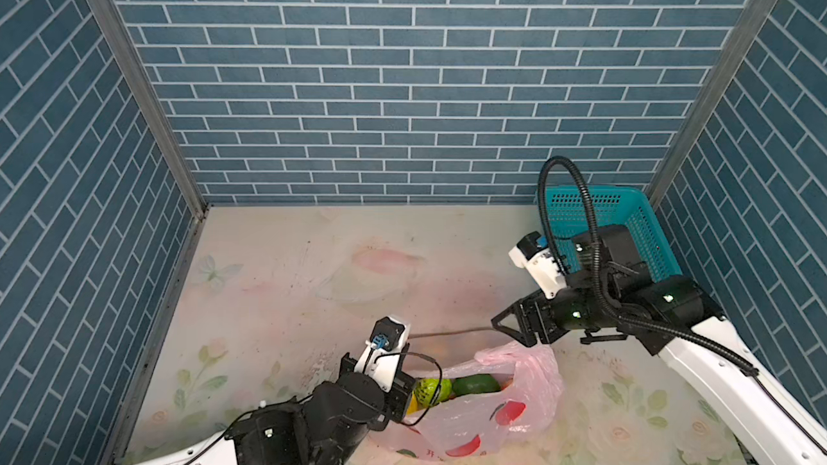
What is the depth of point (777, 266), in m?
0.851
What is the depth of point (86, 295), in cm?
83.6
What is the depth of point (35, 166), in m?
0.722
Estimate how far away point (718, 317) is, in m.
0.494
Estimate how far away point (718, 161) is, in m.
1.007
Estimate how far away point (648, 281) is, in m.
0.563
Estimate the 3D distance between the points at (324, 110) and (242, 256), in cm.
39.8
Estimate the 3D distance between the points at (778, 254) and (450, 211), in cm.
68.4
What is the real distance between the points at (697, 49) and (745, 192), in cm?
30.5
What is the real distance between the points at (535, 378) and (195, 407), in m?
0.634
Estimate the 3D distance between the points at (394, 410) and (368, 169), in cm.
71.5
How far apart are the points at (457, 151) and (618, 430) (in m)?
0.689
